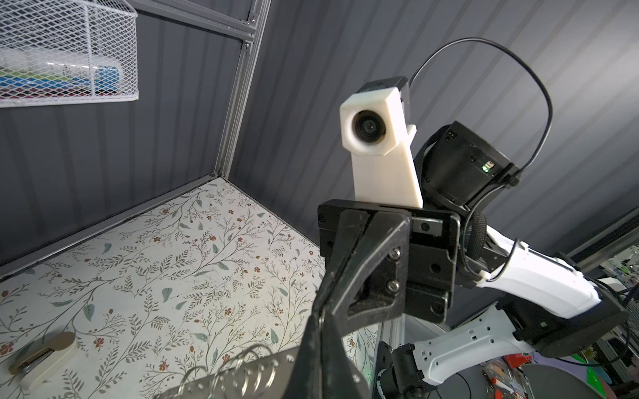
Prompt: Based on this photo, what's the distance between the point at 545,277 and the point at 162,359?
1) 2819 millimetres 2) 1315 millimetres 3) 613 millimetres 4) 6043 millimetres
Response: 3

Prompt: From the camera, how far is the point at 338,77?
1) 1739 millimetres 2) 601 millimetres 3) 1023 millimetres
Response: 2

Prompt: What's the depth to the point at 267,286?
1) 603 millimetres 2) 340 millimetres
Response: 1

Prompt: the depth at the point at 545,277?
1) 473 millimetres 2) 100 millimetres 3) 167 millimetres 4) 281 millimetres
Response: 4

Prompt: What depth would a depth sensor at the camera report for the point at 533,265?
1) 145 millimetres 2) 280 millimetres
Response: 2

